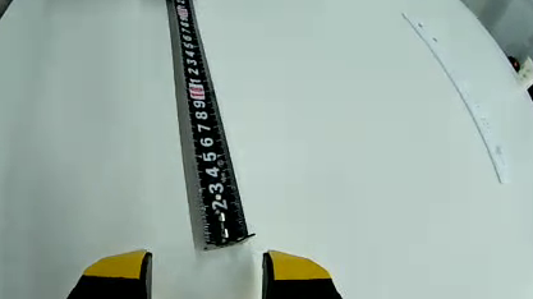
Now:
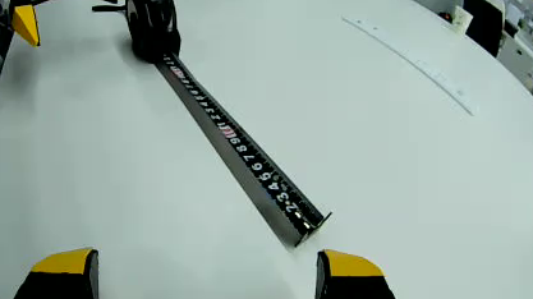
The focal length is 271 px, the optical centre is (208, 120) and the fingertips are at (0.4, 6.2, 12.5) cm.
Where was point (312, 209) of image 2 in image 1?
[240, 217]
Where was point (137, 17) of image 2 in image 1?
out of view
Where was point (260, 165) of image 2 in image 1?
[211, 141]
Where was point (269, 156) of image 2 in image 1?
[225, 134]
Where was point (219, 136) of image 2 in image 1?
[184, 93]
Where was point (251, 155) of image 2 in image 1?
[207, 126]
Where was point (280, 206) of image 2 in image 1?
[205, 198]
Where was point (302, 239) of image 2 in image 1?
[210, 247]
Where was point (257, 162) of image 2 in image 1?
[209, 137]
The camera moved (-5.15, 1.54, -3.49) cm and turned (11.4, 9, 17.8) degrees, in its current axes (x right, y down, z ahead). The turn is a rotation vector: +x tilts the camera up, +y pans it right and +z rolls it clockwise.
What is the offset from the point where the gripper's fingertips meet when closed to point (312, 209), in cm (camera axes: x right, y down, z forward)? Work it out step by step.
Same point in image 1: (240, 217)
Lens distortion: too large to triangulate
Depth: about 16.1 cm
Right of the camera: about 6.8 cm
Down from the camera: about 5.8 cm
Offset = (right, down, depth) - fingertips = (6.8, 5.8, 16.1) - (0.4, 6.2, 12.5) = (6.4, -0.4, 3.6) cm
Would the fingertips close on that exact spot? no
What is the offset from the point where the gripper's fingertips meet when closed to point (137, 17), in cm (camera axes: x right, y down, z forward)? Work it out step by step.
Same point in image 1: out of view, so can't triangulate
Depth: about 28.9 cm
Right of the camera: about -8.2 cm
Down from the camera: about -11.9 cm
Offset = (right, down, depth) - fingertips = (-8.2, -11.9, 28.9) - (0.4, 6.2, 12.5) = (-8.6, -18.1, 16.4) cm
Would the fingertips close on that exact spot? no
